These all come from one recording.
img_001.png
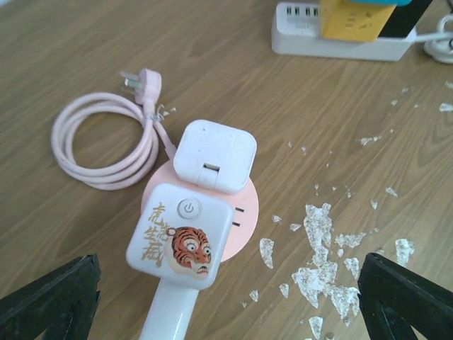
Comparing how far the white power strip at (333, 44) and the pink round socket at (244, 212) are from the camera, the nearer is the pink round socket.
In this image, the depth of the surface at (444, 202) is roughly 11.0 inches.
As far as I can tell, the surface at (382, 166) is 11.4 inches from the camera.
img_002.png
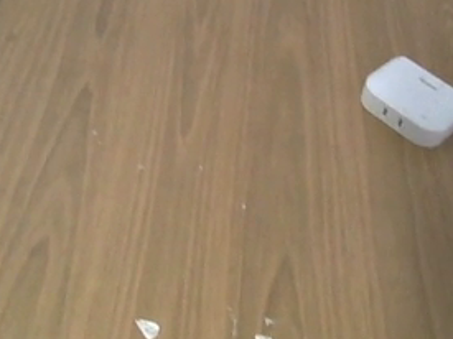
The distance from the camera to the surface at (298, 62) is 18.7 inches.
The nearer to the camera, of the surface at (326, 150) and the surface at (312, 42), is the surface at (326, 150).
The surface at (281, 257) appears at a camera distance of 14.5 inches.
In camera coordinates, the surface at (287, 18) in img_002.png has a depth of 20.0 inches.
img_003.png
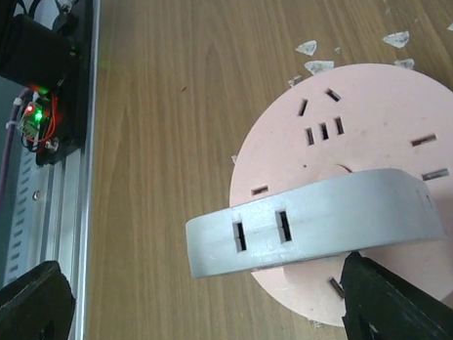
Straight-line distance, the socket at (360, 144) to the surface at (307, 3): 4.4 inches.
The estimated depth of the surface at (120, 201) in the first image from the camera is 10.4 inches.
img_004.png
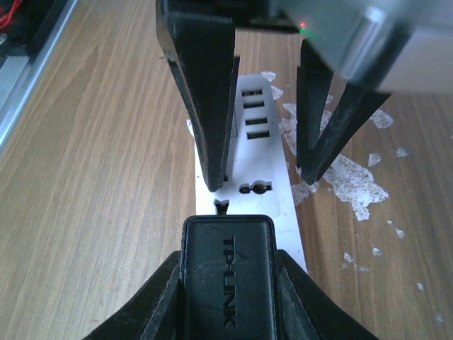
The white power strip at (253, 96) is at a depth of 6.6 inches.
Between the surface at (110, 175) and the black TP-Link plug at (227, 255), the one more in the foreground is the black TP-Link plug at (227, 255).
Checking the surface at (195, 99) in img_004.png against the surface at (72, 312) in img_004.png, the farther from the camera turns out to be the surface at (72, 312) in img_004.png.
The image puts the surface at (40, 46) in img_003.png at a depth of 13.1 inches.
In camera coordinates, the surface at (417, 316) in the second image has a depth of 13.9 inches.
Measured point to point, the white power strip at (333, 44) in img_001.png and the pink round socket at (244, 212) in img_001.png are 8.8 inches apart.
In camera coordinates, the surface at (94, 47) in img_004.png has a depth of 9.8 inches.
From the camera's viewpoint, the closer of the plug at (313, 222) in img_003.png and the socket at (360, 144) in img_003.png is the plug.
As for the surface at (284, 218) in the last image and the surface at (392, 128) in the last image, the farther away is the surface at (392, 128) in the last image.
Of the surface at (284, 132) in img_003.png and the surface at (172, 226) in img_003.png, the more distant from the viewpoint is the surface at (172, 226) in img_003.png.
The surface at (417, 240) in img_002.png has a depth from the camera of 15.1 inches.
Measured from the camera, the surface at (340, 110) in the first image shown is 12.2 inches away.
